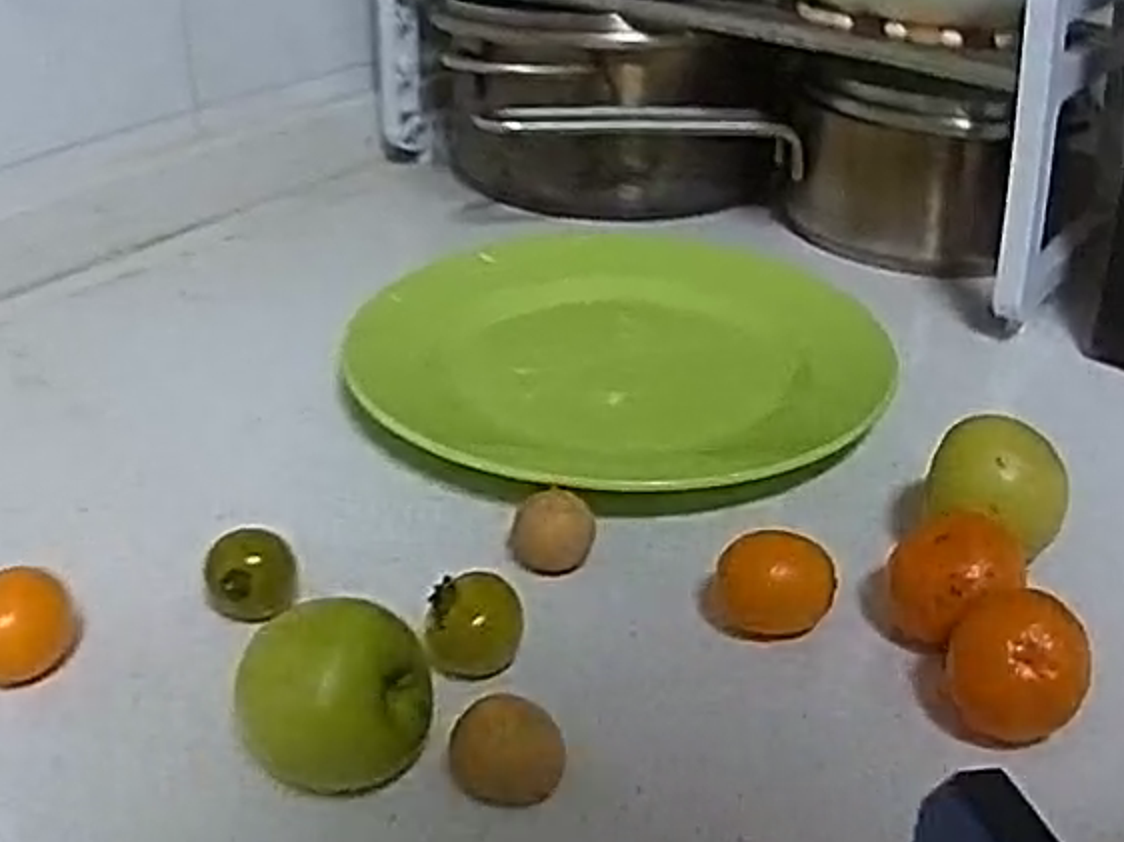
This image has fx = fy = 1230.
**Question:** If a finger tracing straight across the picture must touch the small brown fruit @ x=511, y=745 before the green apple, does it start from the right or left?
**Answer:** Right

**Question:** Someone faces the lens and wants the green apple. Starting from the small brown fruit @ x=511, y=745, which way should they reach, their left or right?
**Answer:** Right

